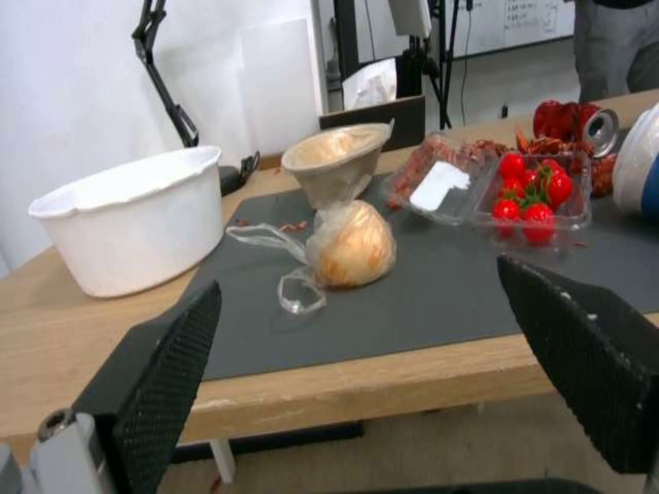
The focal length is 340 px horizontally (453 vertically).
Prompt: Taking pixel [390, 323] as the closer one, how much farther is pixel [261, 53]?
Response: 458 millimetres

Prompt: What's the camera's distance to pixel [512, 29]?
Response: 2323 millimetres

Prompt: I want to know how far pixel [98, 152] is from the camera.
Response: 837 millimetres

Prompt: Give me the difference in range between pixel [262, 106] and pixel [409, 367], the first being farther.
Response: 535 millimetres

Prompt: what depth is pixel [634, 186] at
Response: 314 millimetres

